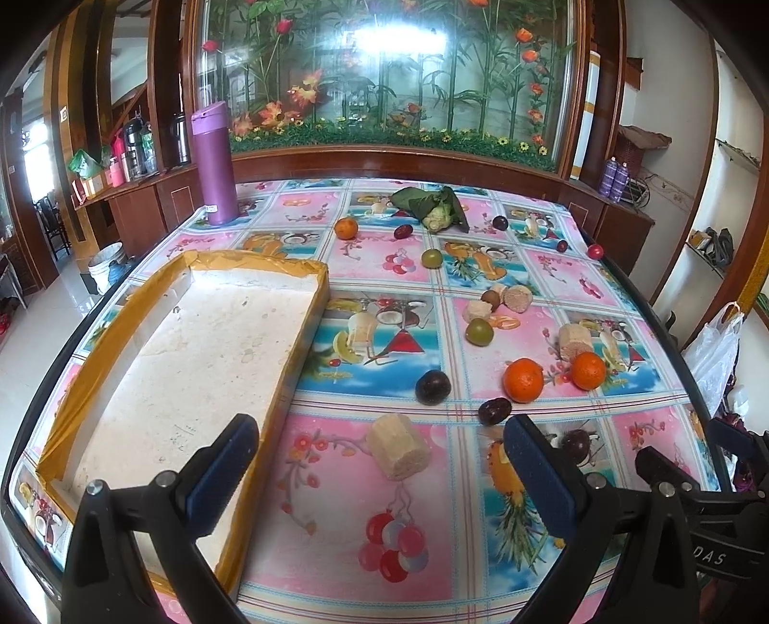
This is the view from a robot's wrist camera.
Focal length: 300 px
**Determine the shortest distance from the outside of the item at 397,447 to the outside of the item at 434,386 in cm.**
3.4 cm.

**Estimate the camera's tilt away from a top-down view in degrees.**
49 deg.

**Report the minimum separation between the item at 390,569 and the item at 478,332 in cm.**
18.1 cm.

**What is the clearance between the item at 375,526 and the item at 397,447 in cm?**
2.1 cm.

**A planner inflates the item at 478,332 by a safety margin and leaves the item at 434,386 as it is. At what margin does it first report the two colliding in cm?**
6.1 cm.

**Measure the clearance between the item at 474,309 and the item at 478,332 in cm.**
1.4 cm.

